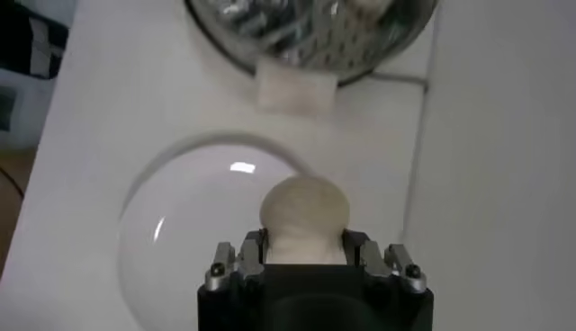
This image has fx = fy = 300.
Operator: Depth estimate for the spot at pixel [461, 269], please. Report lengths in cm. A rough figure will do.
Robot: roughly 41 cm
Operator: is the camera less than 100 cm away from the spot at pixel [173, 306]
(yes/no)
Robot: yes
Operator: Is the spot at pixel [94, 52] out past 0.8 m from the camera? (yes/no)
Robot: no
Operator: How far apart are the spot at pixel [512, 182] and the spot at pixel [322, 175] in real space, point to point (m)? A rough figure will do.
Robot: roughly 0.26 m
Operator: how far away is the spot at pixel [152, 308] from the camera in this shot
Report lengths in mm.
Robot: roughly 417 mm
